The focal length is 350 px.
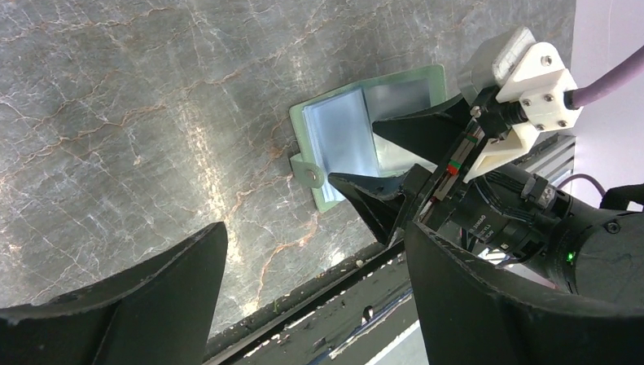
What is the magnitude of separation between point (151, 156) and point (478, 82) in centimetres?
20.9

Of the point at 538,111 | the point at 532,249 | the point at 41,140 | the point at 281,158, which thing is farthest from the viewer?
the point at 281,158

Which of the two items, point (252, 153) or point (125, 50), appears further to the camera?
point (252, 153)

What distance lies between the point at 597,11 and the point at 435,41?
42.5 cm

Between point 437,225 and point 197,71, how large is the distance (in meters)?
0.196

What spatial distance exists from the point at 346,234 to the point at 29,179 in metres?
0.263

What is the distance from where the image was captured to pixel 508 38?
0.574ft

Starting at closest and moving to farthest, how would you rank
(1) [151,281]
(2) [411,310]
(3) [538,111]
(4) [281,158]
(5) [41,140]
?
1. (1) [151,281]
2. (3) [538,111]
3. (5) [41,140]
4. (4) [281,158]
5. (2) [411,310]

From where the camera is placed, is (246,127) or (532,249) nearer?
(532,249)

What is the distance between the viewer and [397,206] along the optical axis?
24.7cm

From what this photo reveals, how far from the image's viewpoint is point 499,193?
0.228 m

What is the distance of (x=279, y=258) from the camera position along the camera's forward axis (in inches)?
12.73

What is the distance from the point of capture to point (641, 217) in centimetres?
15.5

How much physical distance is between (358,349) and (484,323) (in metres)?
0.372

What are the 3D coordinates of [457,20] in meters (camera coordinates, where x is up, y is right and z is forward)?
(0.191, 0.159, 0.416)

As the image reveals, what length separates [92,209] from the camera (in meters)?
0.226

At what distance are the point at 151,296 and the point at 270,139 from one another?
0.733 ft

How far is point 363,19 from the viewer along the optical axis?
13.03 inches

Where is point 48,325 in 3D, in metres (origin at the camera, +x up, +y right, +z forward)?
(-0.021, -0.039, 0.050)

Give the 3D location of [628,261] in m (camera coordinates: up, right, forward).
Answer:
(-0.036, 0.137, 0.157)

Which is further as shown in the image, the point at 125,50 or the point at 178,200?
the point at 178,200

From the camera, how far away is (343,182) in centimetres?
29.3

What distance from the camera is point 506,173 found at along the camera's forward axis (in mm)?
233
